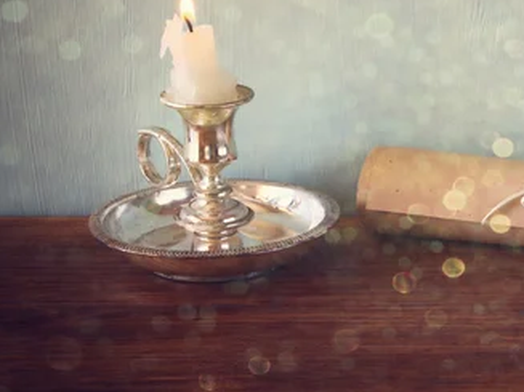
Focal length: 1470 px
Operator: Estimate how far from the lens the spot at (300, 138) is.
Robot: 92.6 cm
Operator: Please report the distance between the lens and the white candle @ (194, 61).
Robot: 80.4 cm
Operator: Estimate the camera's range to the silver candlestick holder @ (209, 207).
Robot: 84.7 cm
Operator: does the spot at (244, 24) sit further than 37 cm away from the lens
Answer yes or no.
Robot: Yes
